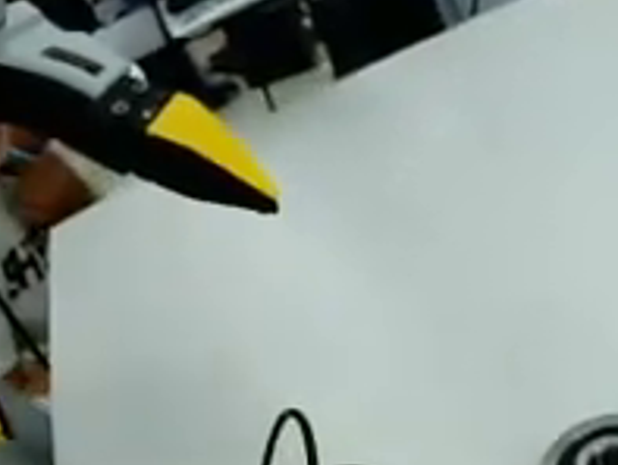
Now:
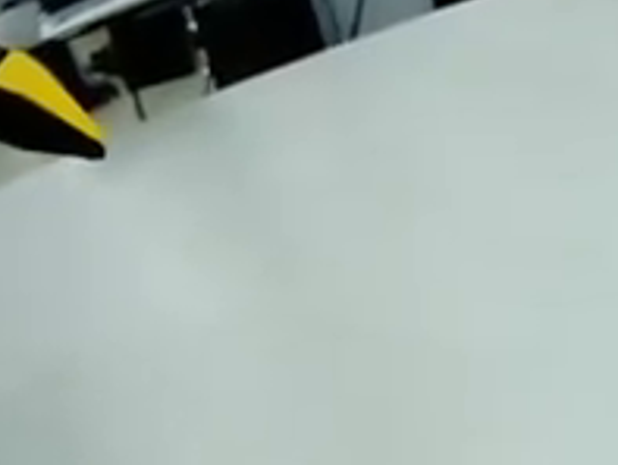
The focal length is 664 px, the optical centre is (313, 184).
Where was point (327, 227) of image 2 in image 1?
[458, 203]
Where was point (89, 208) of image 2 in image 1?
hidden
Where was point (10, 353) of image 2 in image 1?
[166, 336]
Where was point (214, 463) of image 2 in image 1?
[365, 419]
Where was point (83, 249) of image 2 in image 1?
[227, 239]
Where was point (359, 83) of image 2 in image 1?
[477, 66]
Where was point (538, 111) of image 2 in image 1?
out of view
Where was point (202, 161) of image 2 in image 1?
[334, 151]
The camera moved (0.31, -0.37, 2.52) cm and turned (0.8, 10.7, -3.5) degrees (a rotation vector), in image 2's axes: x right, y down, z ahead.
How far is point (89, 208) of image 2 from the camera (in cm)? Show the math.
In image 1: hidden, so can't triangulate
Estimated depth ≈ 44.1 cm
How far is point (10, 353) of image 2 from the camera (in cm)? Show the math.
In image 1: (166, 336)
Lens distortion: too large to triangulate
Estimated depth ≈ 30.0 cm
